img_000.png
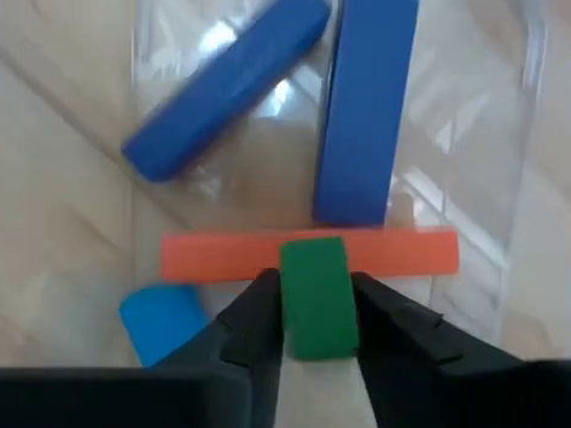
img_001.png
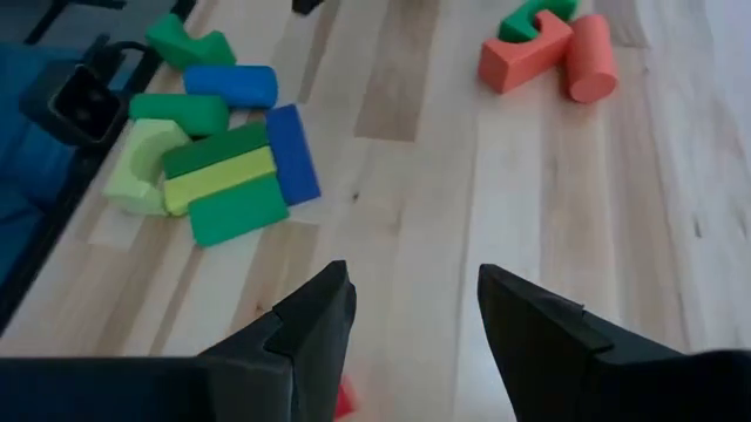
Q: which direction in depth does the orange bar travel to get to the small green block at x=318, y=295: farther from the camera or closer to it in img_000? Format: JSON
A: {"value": "closer"}
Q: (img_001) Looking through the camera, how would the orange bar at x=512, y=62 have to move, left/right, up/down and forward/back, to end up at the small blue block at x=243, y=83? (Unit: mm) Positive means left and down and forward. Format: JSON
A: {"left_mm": 192, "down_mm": 9, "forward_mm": 17}
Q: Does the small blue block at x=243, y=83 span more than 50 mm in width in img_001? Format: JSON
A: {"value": false}
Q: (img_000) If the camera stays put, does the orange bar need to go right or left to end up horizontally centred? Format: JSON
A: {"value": "left"}
